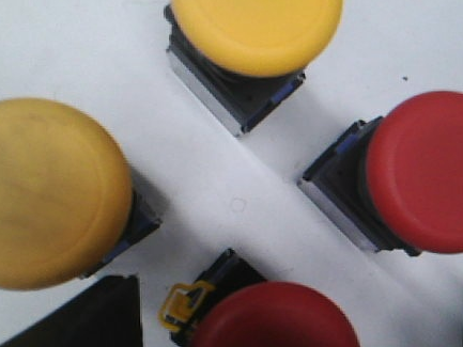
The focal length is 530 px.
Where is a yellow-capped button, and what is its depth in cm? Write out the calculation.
Position in the image: (47, 178)
Endpoints: (46, 100), (46, 285)
Span in the image = 285 - 100 = 185 px
True span ≈ 3.7 cm
Depth = focal length · true span / span in the image = 530 · 3.7 / 185 = 10.6 cm
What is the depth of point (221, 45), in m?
0.113
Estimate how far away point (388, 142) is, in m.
0.120
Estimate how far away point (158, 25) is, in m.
0.184
